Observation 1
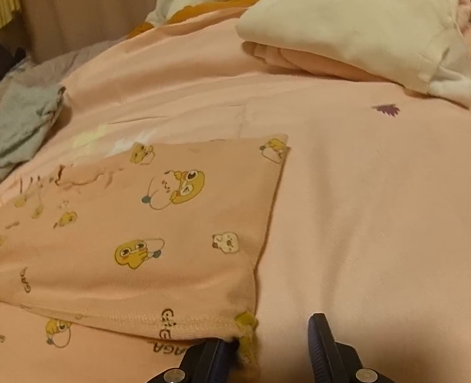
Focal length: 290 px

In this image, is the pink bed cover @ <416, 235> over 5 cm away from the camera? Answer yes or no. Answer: Yes.
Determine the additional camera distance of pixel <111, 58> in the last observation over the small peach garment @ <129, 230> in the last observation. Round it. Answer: 30 cm.
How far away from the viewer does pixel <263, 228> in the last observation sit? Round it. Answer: 14 cm.
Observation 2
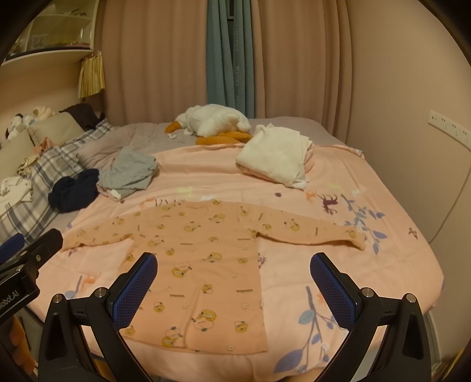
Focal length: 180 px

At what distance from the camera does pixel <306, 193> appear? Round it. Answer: 63 cm.
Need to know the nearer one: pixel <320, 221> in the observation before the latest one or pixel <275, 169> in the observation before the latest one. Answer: Pixel <320, 221> in the observation before the latest one.
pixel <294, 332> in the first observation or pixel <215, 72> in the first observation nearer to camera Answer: Pixel <294, 332> in the first observation.
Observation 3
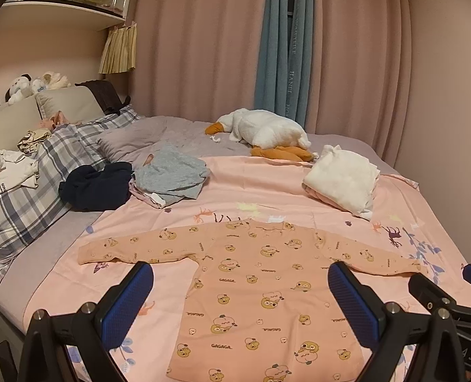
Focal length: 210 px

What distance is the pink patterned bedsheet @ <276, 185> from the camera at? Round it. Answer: 78 cm.
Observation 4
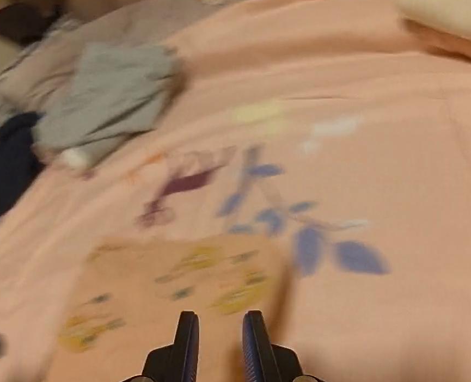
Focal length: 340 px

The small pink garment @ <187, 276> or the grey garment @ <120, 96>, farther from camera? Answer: The grey garment.
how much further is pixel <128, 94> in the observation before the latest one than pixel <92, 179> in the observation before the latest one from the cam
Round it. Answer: 78 cm.
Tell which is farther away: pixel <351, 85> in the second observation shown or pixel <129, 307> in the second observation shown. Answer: Pixel <351, 85> in the second observation shown.
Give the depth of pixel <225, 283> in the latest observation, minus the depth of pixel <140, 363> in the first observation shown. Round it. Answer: 10 cm.
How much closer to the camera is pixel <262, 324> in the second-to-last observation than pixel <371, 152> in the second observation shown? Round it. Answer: 81 cm.
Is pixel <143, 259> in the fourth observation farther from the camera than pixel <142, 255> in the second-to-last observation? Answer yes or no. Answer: No.
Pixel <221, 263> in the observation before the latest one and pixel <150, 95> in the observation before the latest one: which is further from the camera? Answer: Pixel <150, 95> in the observation before the latest one.
